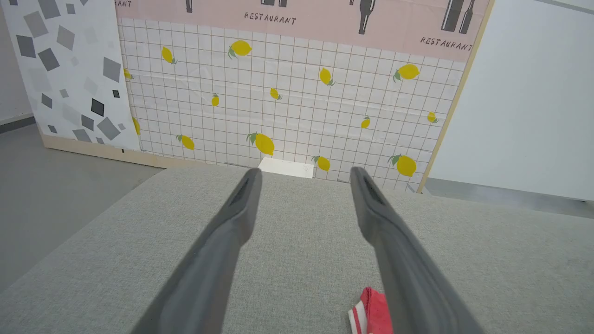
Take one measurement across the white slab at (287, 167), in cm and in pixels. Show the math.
Actual size ~ 21.4 cm
Opposite edges: (260, 163), (312, 172)
Size in the image = sqrt((312 - 260)**2 + (172 - 163)**2) = 53 px
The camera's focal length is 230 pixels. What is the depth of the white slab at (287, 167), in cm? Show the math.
Depth = focal length * actual size / size in the image = 230 * 21.4 / 53 = 92.9 cm
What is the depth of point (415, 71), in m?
0.773
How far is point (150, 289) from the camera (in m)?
0.221
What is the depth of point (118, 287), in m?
0.221
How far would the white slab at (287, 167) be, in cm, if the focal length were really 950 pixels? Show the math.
Depth = focal length * actual size / size in the image = 950 * 21.4 / 53 = 383.6 cm
